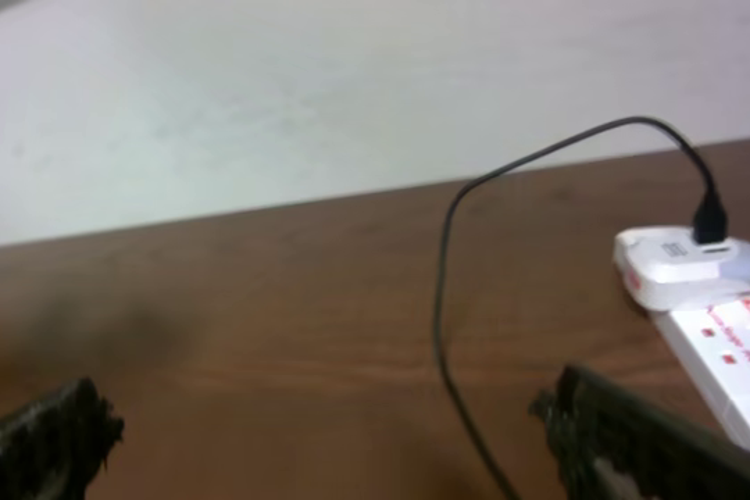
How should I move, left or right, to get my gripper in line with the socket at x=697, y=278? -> right
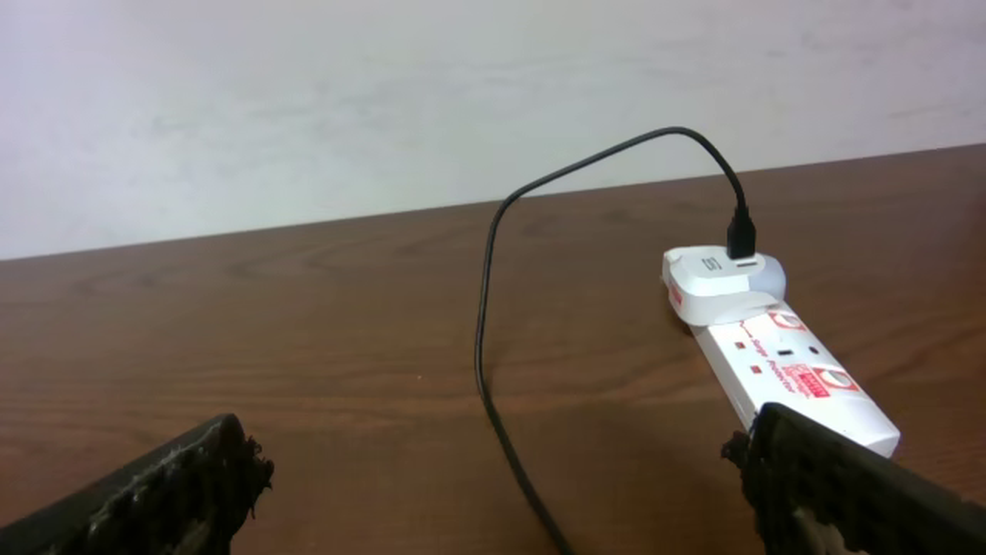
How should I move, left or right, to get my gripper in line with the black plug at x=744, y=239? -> right
